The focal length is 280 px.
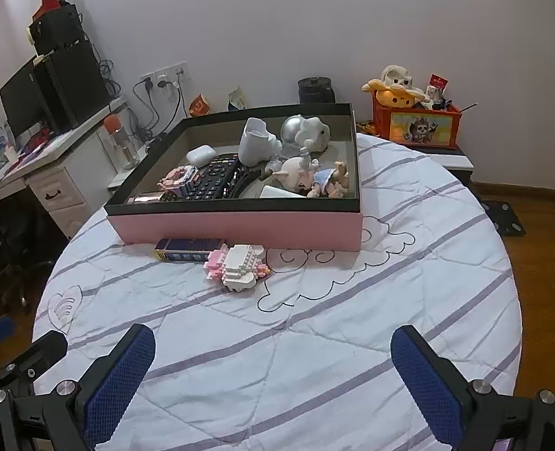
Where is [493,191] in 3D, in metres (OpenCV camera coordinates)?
(1.221, -0.218, 1.253)

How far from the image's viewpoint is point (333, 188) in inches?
11.62

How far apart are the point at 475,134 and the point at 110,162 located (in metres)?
1.709

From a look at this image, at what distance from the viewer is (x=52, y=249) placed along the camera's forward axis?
1.485 meters

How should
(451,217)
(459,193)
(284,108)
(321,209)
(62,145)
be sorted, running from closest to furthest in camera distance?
(321,209) → (451,217) → (459,193) → (284,108) → (62,145)

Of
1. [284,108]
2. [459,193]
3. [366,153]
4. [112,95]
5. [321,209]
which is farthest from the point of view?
[112,95]

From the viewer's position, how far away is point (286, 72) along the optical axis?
1057 mm

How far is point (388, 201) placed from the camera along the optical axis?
0.293m

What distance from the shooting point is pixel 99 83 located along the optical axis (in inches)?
39.09

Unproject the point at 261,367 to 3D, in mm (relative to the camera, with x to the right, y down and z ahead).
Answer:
(-12, 103, 186)

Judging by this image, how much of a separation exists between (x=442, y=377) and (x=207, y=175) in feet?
1.141

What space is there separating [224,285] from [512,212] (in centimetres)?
159.8

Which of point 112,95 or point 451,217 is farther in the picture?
point 112,95

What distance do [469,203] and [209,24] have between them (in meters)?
1.147

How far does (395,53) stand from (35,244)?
2188 millimetres

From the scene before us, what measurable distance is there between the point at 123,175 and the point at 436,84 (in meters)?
1.377

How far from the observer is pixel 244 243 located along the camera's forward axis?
0.277 metres

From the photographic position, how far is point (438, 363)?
0.073 meters

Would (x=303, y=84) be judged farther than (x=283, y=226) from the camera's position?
Yes

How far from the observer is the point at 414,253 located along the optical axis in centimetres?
23.8

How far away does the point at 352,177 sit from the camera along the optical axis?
327 millimetres

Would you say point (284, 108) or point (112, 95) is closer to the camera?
point (284, 108)

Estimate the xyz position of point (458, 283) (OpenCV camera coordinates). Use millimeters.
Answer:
(157, 47, 205)
